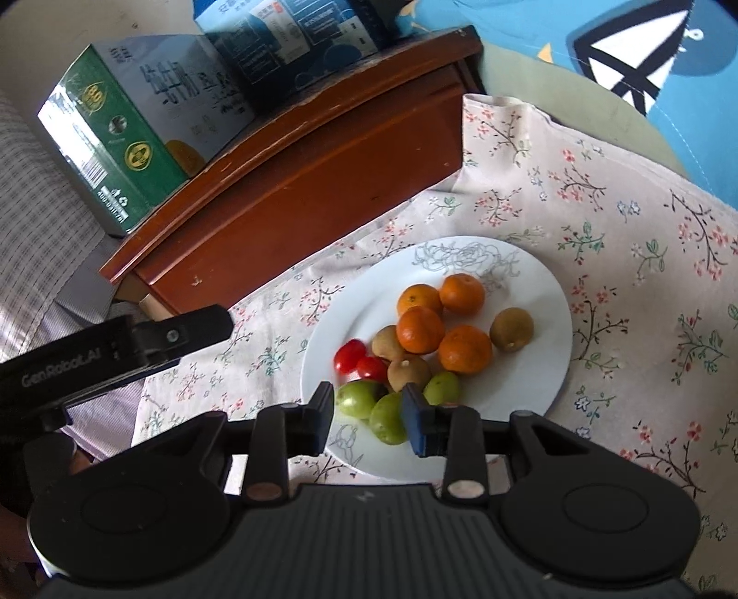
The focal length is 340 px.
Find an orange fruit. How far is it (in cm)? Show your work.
Position in the image: (419, 329)
Edge pixels: (395, 330), (444, 330)
Size in pixels = 444 - 395 = 49 px
Real size: about 3.1 cm
Distance = focal length * real size / size in pixels = 340 * 3.1 / 49 = 21.5 cm
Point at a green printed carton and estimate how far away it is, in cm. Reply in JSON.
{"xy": [142, 111], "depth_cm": 23.9}
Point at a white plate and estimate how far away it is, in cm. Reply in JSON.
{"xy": [526, 379], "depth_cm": 18.7}
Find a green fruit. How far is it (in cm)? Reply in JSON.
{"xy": [385, 421], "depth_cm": 19.2}
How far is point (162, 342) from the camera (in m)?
0.13
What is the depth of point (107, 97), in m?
0.21
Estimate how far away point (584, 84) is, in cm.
15.2
